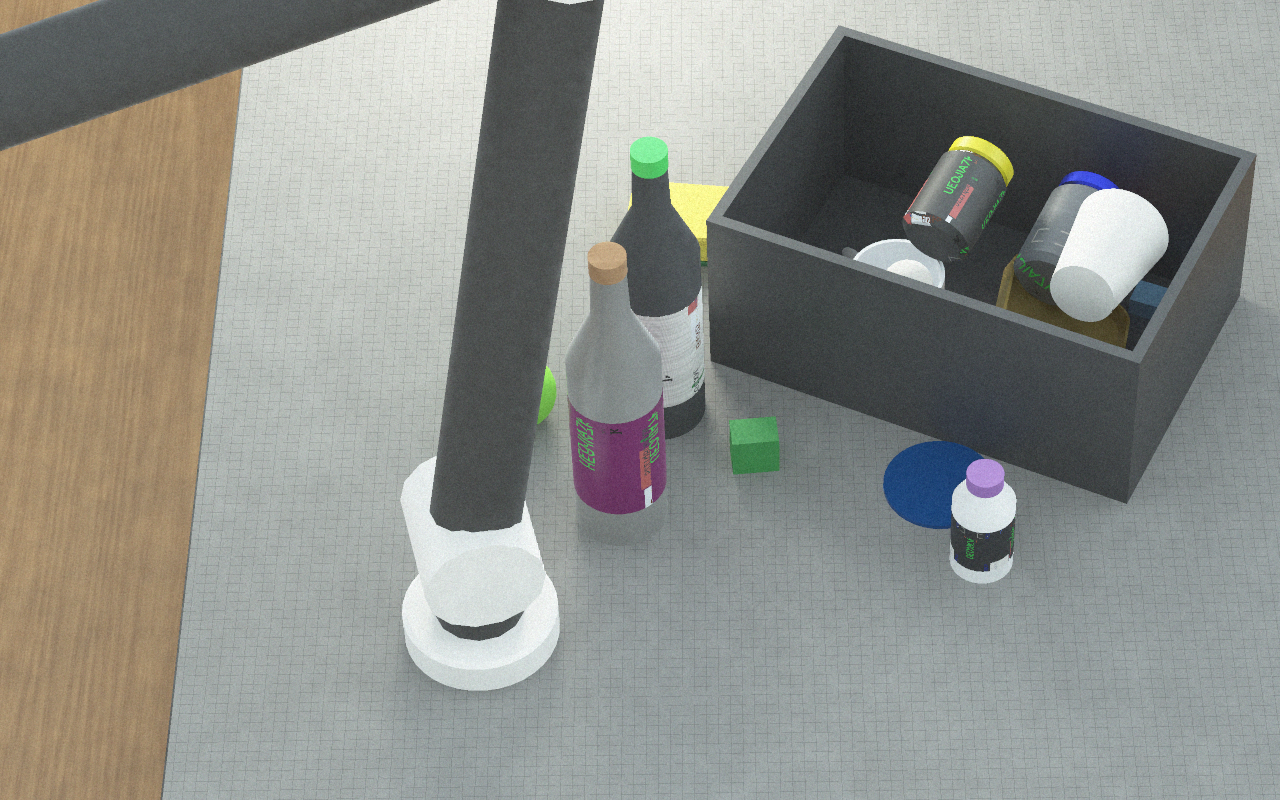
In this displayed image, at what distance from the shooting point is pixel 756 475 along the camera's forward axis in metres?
3.163

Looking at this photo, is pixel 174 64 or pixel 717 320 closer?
pixel 174 64

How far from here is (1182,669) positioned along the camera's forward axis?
9.881ft

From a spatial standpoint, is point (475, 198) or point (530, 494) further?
point (530, 494)

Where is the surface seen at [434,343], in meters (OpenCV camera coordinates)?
(-0.177, -0.049, 3.276)

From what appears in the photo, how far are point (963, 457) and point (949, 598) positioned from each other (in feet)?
0.486

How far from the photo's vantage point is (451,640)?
3012mm

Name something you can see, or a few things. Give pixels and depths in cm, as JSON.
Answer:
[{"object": "bottle", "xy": [616, 411], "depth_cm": 299.5}]

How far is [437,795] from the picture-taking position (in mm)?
2955

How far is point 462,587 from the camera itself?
293.4cm

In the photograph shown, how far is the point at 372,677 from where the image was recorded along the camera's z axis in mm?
3035

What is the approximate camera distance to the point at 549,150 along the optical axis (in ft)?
8.653

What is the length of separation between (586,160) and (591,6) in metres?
0.866

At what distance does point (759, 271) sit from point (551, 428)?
8.91 inches

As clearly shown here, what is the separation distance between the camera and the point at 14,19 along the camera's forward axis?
15.085 feet

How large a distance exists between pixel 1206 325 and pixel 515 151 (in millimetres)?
795

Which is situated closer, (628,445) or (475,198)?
(475,198)

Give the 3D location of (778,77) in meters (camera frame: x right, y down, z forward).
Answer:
(0.127, -0.295, 3.485)
